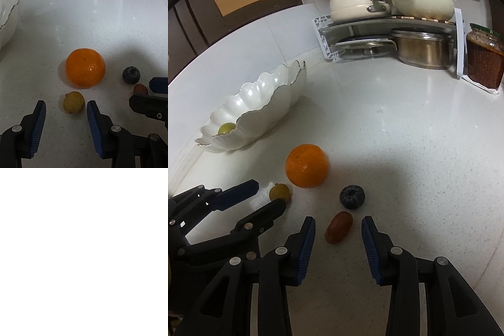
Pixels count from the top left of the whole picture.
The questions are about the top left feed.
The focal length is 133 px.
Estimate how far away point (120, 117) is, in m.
0.13
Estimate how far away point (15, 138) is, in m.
0.07
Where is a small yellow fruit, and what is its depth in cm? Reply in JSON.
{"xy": [73, 102], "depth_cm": 12.6}
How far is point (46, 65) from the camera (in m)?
0.18
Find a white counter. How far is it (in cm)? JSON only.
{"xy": [110, 27], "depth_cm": 22.2}
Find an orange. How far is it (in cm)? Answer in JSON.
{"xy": [85, 68], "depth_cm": 13.3}
